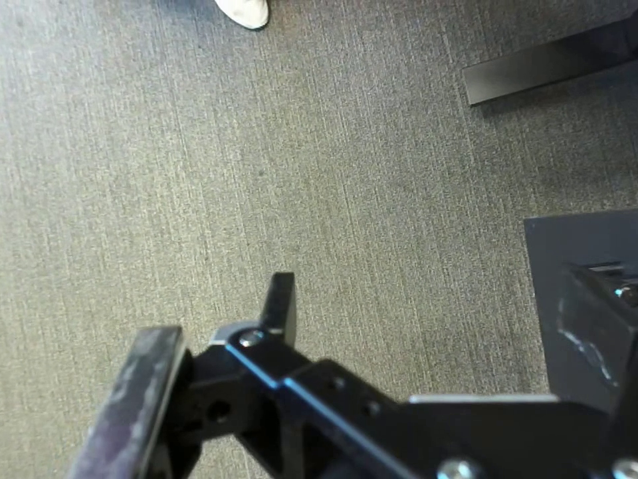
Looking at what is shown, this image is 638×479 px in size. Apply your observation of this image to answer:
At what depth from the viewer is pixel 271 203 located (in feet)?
3.526

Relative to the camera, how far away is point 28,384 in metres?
1.286

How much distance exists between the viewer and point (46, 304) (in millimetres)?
1262

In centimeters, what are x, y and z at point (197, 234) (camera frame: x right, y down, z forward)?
(-27.7, -1.2, 113.2)

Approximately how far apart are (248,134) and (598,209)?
2.375ft

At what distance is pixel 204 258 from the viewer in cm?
113.0

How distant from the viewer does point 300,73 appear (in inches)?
41.12

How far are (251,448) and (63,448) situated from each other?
54.70 inches

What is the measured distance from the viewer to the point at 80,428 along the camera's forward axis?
1246mm

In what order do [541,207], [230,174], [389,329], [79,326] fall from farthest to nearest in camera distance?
[79,326] > [230,174] > [389,329] > [541,207]

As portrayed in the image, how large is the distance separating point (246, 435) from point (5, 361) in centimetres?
145.1

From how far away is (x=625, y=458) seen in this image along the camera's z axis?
7.0cm

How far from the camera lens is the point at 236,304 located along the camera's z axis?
1.109m

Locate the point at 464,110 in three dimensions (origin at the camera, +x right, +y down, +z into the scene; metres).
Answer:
(0.285, -0.251, 0.938)

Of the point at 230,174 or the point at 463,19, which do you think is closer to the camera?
the point at 463,19

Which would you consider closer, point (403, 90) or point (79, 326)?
point (403, 90)

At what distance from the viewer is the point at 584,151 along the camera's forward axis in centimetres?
87.0

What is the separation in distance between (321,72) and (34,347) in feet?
3.256

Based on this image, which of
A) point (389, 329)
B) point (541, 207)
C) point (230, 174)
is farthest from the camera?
point (230, 174)

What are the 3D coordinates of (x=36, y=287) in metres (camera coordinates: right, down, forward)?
(-0.710, 0.122, 1.269)

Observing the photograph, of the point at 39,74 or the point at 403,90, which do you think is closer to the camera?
the point at 403,90

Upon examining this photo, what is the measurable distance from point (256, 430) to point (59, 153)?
1311 millimetres

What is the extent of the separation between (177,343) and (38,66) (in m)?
1.397
